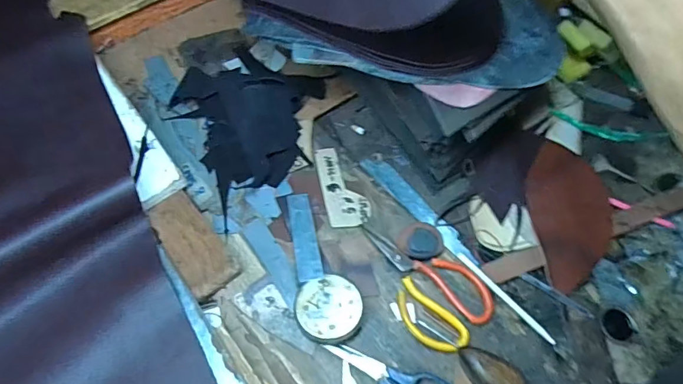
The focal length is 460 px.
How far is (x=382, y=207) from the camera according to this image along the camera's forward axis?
600 mm

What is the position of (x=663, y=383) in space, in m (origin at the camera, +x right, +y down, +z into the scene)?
(0.357, 0.213, 0.509)

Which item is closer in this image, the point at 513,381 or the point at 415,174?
the point at 513,381

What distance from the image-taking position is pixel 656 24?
1.010 feet

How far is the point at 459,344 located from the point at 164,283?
13.38 inches

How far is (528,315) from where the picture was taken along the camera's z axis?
539 mm

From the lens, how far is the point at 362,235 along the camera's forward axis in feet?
1.912

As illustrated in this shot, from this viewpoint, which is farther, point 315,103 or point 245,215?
point 315,103

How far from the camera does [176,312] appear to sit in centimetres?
51.0

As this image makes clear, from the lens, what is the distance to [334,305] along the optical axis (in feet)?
1.687

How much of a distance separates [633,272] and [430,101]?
336 millimetres

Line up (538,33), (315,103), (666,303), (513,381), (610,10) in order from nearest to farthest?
(610,10) → (513,381) → (666,303) → (538,33) → (315,103)

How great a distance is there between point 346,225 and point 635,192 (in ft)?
1.313

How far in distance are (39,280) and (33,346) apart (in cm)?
6.9

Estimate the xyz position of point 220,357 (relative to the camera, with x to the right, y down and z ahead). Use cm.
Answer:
(-12.8, 17.5, 48.5)

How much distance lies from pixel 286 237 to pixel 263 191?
2.90 inches

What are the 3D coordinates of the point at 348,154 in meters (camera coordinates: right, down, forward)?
(0.010, -0.054, 0.654)

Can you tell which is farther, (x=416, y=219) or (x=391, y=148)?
(x=391, y=148)

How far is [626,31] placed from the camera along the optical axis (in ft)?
1.069

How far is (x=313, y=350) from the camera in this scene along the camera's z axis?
514 millimetres

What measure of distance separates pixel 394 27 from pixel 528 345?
1.234ft

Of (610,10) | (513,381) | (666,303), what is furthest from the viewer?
(666,303)

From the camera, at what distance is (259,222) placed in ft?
1.955
